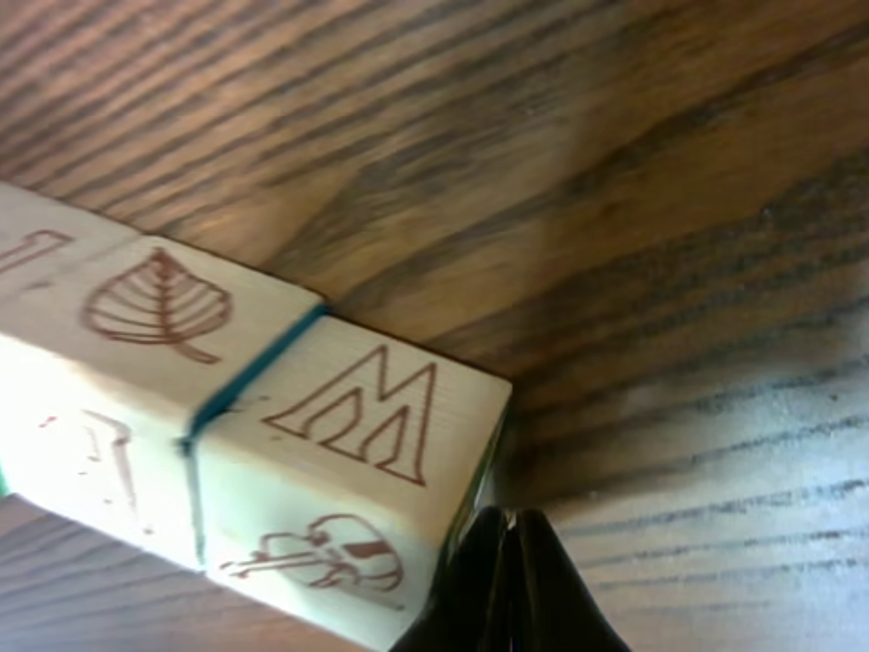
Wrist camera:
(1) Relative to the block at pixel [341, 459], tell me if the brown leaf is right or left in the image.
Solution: left
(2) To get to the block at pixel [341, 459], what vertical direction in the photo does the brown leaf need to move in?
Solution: down
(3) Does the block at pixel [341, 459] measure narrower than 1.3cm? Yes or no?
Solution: No.
